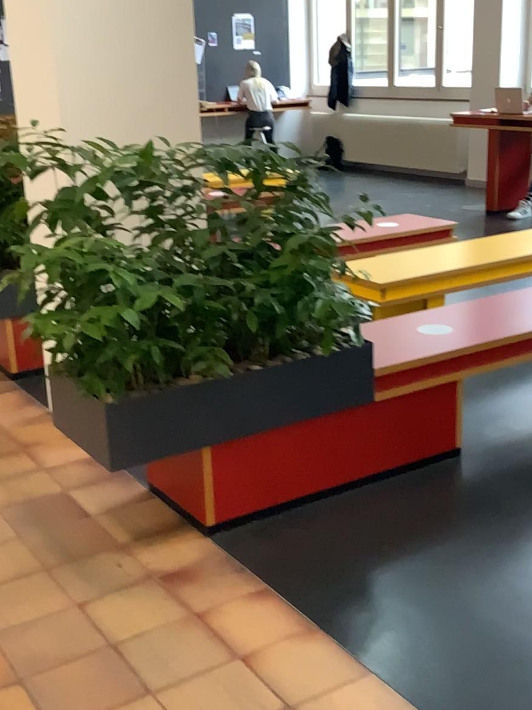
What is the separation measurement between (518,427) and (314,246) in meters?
1.35

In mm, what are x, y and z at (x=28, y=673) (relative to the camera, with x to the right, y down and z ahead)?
(-602, 806, 2479)

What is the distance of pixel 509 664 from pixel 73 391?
1.46 metres

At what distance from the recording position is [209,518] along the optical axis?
3.22 m

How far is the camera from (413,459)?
363 centimetres

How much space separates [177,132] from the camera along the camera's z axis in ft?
12.7

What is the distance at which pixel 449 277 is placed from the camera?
453cm

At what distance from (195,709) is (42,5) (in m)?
2.59

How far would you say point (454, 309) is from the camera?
3.99m

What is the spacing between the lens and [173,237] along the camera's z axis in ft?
9.94

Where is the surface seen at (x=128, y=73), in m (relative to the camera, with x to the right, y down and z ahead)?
(-0.52, -1.06, 3.66)

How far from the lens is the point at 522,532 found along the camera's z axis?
311cm

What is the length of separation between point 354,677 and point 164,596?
658mm

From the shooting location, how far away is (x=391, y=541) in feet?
10.1

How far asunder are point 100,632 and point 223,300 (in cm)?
104

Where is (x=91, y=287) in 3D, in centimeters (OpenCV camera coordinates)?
(-52, -20, 292)

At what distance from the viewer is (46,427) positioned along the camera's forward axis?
4002 millimetres
